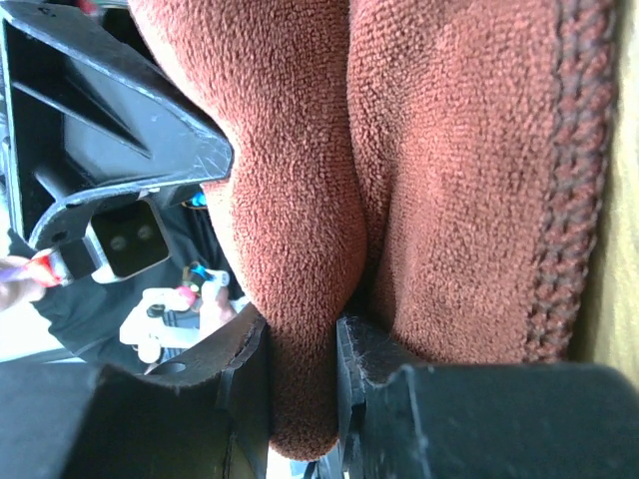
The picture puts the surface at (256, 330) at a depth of 0.099 m.
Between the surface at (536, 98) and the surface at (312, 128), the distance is 0.052 m.
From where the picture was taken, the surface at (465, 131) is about 0.076 m away.
